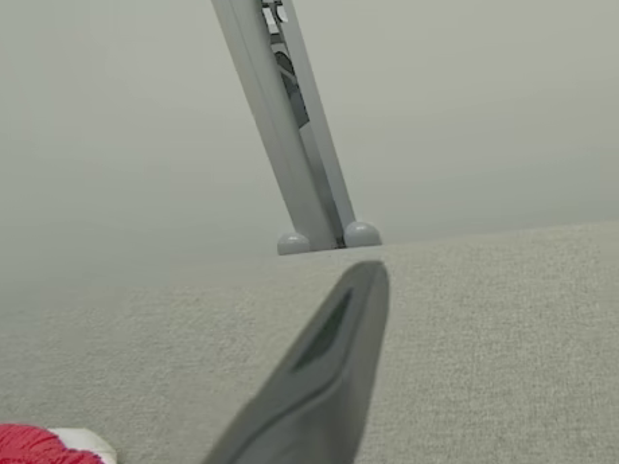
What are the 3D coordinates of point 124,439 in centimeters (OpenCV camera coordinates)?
(-7.5, 8.8, 32.7)

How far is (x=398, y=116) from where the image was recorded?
670 millimetres

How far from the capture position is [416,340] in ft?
1.080

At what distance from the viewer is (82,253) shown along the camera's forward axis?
2.842 ft

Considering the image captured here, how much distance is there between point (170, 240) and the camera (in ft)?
2.699

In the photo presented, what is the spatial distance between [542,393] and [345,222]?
50.2 cm

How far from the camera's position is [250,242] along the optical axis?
79.6 centimetres

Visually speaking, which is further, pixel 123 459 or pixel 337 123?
pixel 337 123

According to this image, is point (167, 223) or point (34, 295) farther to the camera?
point (167, 223)

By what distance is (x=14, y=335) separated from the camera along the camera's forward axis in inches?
18.12

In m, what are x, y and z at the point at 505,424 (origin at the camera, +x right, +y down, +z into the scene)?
(0.076, 0.077, 0.261)

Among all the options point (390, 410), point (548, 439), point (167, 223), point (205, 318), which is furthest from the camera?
point (167, 223)

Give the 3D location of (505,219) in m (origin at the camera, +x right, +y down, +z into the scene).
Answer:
(0.204, -0.009, 0.694)

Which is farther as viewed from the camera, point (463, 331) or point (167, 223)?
point (167, 223)

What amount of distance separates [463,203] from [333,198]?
0.485 ft

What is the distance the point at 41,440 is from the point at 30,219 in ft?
2.072

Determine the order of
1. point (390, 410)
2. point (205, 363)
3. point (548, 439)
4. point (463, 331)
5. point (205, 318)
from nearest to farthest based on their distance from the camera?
1. point (548, 439)
2. point (390, 410)
3. point (463, 331)
4. point (205, 363)
5. point (205, 318)

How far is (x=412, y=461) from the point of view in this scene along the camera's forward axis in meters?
0.261

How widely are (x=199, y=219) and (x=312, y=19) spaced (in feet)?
0.877

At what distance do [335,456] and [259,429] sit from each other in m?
0.011

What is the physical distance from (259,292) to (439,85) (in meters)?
0.316

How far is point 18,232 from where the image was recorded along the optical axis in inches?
34.36

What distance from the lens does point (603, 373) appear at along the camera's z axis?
26.8 centimetres
